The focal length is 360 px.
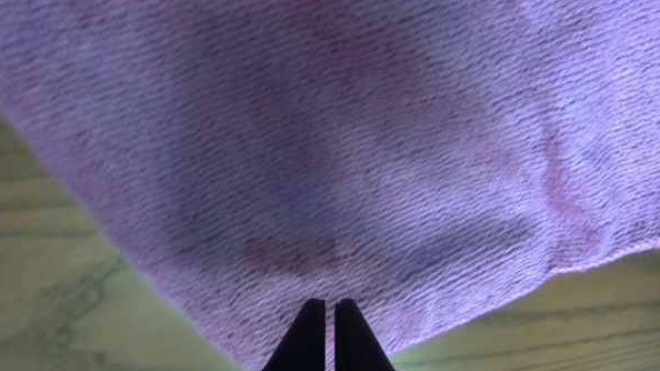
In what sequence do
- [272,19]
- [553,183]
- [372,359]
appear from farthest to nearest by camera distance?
[553,183] → [272,19] → [372,359]

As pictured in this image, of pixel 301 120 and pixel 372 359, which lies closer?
pixel 372 359

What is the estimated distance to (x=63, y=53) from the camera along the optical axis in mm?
83

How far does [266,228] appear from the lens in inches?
3.97

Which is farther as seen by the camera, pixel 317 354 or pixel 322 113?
pixel 322 113

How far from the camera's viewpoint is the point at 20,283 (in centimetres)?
11.0

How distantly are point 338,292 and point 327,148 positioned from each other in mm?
43

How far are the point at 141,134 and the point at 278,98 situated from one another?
36 millimetres

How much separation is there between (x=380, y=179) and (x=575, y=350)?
0.126 m

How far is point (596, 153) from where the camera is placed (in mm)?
111

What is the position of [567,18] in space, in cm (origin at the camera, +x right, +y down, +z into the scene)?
(6.5, -4.6, 9.8)

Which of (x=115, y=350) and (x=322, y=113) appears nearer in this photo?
(x=322, y=113)

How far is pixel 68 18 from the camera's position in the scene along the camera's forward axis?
0.271ft

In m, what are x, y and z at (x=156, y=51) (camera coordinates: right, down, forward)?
(-0.042, -0.032, 0.086)

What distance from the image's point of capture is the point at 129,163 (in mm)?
92

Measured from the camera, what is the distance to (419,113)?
10.0 centimetres

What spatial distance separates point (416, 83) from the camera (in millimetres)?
97

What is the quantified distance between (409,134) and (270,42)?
0.044 m

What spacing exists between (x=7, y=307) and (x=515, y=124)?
0.166 metres

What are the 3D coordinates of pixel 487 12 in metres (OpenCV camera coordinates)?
(0.041, -0.046, 0.095)

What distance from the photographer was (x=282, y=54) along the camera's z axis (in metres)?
0.091

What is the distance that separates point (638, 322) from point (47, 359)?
23.1cm

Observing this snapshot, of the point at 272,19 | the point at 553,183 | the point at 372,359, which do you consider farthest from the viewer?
the point at 553,183
